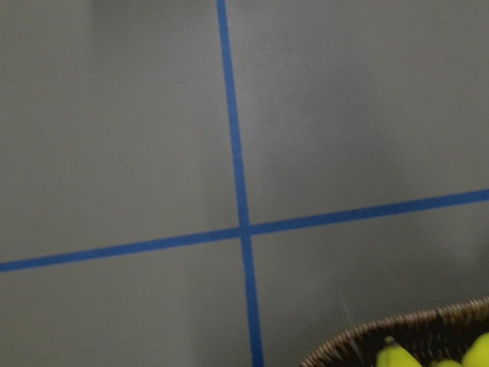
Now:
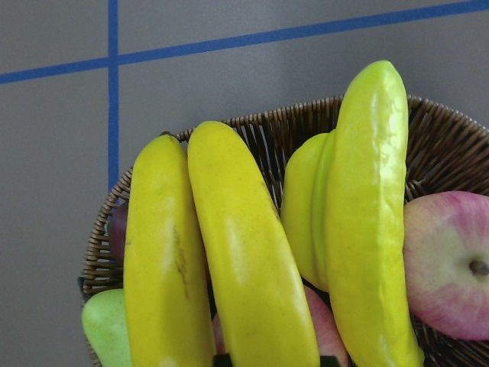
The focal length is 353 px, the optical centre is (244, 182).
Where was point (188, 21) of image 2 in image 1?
[317, 192]
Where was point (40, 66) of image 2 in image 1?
[170, 234]
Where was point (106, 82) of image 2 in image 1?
[240, 253]
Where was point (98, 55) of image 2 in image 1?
[228, 225]
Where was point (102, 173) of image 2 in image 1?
[245, 352]
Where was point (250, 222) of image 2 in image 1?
out of view
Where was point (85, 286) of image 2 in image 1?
out of view
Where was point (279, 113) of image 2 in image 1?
[453, 315]
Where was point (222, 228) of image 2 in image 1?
out of view
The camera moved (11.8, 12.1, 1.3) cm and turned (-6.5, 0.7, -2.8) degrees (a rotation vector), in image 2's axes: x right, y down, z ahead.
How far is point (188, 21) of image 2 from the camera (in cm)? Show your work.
Match in image 1: (317, 192)
Lens distortion: small
Without the rotation = (317, 192) rotated by (6.5, -0.7, 2.8) degrees = (313, 155)
Disparity in y = 155 - 21 = 134 px
Pixels from centre = 155 - 182 = -27 px
Depth = (focal length × move down - pixels from centre × move ahead) / disparity = (353 × 12.1 - (-27) × 1.3) / 134 = (4271.3 - (-35.1)) / 134 = 4306.4 / 134 = 32.1 cm
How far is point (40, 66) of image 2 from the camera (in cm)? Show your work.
Match in image 1: (170, 234)
Lens distortion: small
Without the rotation = (170, 234) rotated by (6.5, -0.7, 2.8) degrees = (165, 190)
Disparity in x = 165 - 40 = 125 px
Pixels from centre = 165 - 244 = -79 px
Depth = (focal length × move right - pixels from centre × move ahead) / disparity = (353 × 11.8 - (-79) × 1.3) / 125 = (4165.4 - (-102.7)) / 125 = 4268.1 / 125 = 34.1 cm
